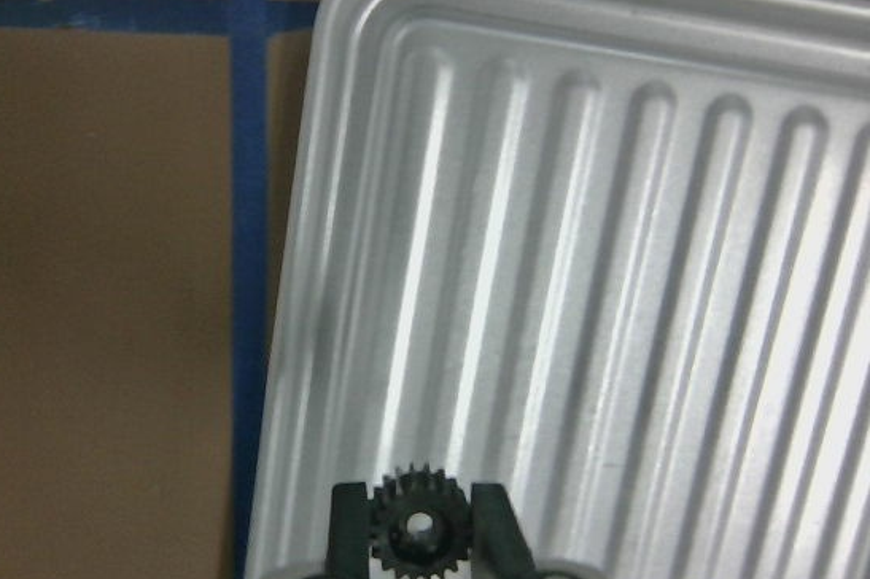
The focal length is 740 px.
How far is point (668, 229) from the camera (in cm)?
19.7
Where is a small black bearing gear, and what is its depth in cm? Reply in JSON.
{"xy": [419, 505], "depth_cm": 15.2}
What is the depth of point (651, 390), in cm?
20.5
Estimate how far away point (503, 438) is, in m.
0.209
